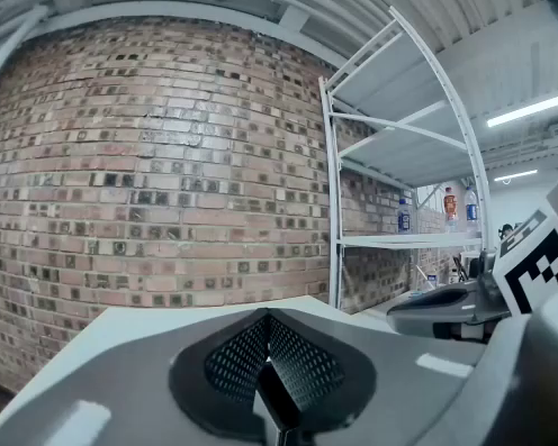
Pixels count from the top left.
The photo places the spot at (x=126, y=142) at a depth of 475 mm.
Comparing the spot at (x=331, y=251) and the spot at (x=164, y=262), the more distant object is the spot at (x=331, y=251).
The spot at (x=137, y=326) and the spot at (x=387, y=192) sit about 1595 mm from each other.
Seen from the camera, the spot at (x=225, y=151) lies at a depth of 654 mm.
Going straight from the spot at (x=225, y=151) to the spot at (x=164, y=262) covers 494 mm.
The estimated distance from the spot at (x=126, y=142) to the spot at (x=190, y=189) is 331 mm.
